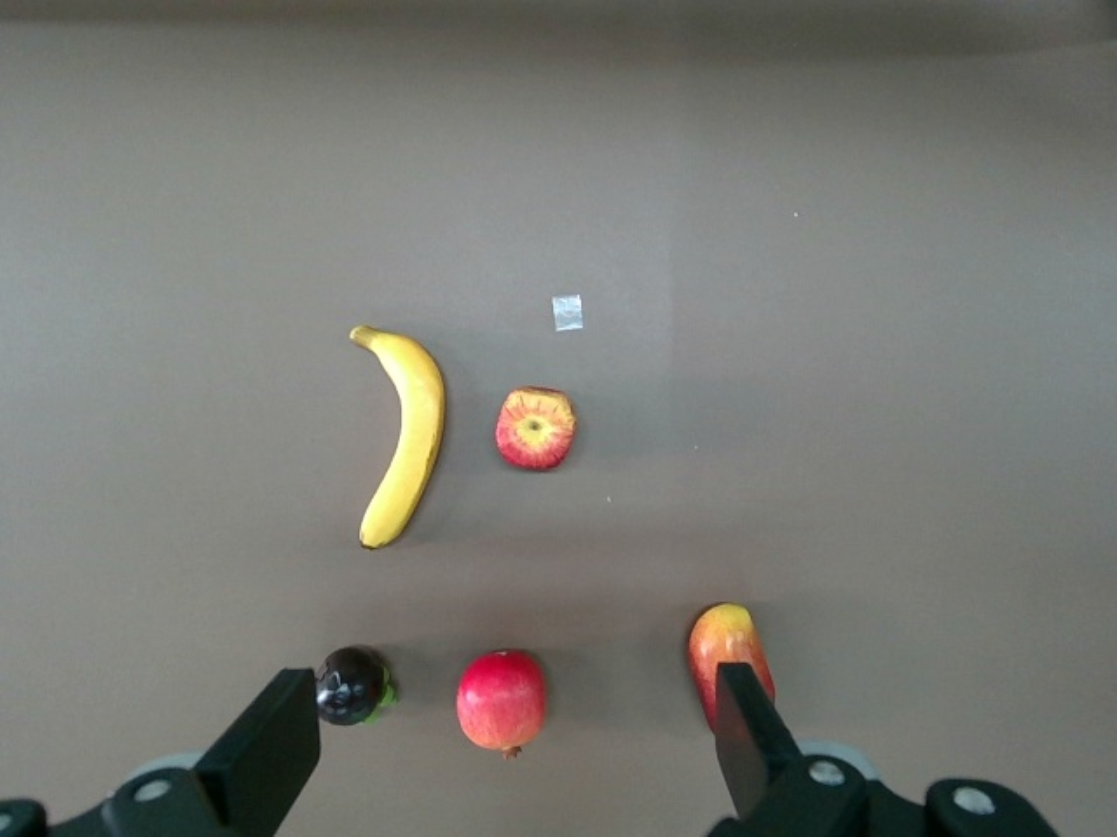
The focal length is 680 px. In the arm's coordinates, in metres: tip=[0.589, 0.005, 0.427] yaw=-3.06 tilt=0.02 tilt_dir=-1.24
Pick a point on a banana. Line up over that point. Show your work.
Banana: pixel (407, 438)
Going straight down, the gripper lands at: (556, 464)
Offset right in the picture ≈ -0.123 m
Offset up in the picture ≈ 0.027 m
Picture right, in the arm's axes = (cos(yaw), sin(yaw)) = (cos(-3.06), sin(-3.06)) = (-0.997, -0.082)
Picture up, in the arm's axes = (-sin(yaw), cos(yaw)) = (0.082, -0.997)
Move = offset right * picture right + offset up * picture up = -0.123 * (-0.997, -0.082) + 0.027 * (0.082, -0.997) = (0.125, -0.017) m
Target = tip + move = (0.589, 0.005) + (0.125, -0.017) = (0.714, -0.012) m
Length of the move = sqrt(0.125^2 + (-0.017)^2) = 0.126 m
Lined up already (within 0.02 m)? 0.126 >= 0.02, so no
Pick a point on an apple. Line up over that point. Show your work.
Apple: pixel (534, 429)
Going straight down, the gripper lands at: (556, 464)
Offset right in the picture ≈ -0.014 m
Offset up in the picture ≈ 0.034 m
Picture right, in the arm's axes = (cos(yaw), sin(yaw)) = (cos(-3.06), sin(-3.06)) = (-0.997, -0.082)
Picture up, in the arm's axes = (-sin(yaw), cos(yaw)) = (0.082, -0.997)
Move = offset right * picture right + offset up * picture up = -0.014 * (-0.997, -0.082) + 0.034 * (0.082, -0.997) = (0.017, -0.033) m
Target = tip + move = (0.589, 0.005) + (0.017, -0.033) = (0.606, -0.028) m
Length of the move = sqrt(0.017^2 + (-0.033)^2) = 0.037 m
Lined up already (within 0.02 m)? 0.037 >= 0.02, so no
